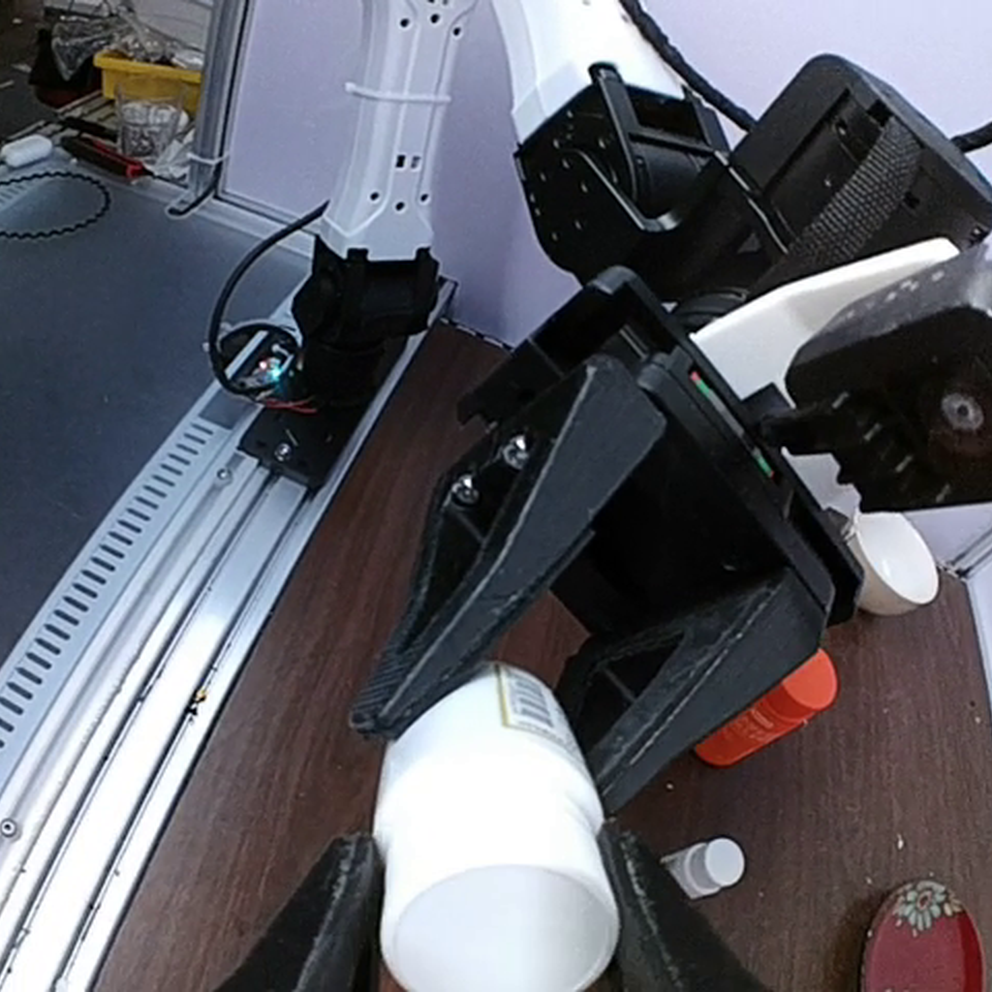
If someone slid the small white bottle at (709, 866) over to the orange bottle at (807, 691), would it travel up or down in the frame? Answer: Up
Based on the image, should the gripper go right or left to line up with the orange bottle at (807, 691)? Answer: Right
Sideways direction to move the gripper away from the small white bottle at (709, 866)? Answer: Left
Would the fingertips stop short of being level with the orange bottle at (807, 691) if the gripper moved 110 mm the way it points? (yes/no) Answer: Yes
